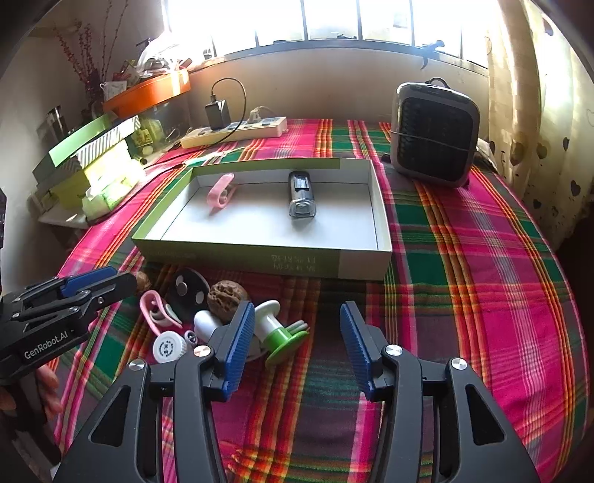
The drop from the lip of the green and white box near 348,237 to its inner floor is 1.4 inches.
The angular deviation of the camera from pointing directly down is 45°.
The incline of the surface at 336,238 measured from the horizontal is 2°.
